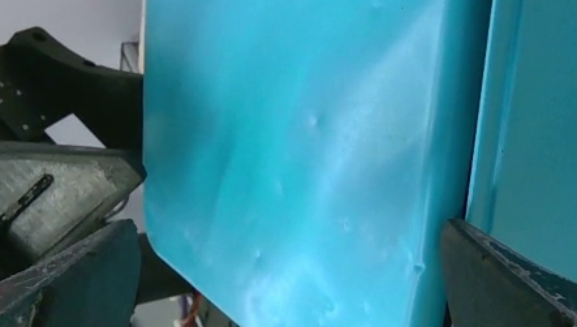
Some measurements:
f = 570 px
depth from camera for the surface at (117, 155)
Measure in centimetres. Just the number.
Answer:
20.4
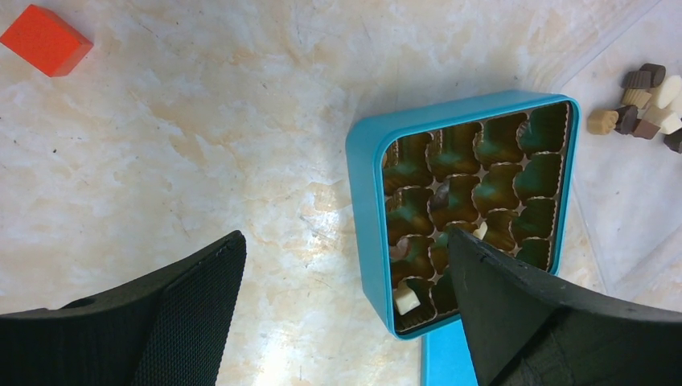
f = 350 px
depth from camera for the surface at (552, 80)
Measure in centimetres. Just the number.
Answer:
33.1
